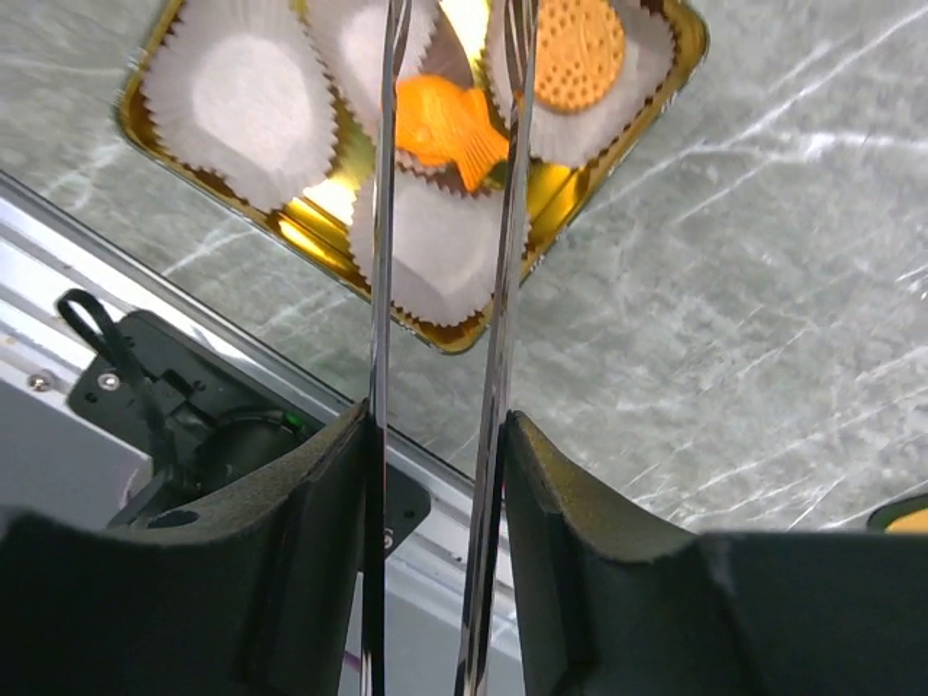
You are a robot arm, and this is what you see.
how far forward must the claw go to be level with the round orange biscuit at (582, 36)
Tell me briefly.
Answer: 7.1 inches.
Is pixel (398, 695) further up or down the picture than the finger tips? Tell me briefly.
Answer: In the picture, pixel (398, 695) appears further down.
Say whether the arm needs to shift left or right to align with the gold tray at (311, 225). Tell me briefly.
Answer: Left, judging by the image.
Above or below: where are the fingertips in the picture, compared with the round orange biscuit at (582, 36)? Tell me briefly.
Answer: The fingertips appear below the round orange biscuit at (582, 36) in the picture.
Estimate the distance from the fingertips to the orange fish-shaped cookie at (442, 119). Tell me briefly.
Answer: It's 5.7 inches.
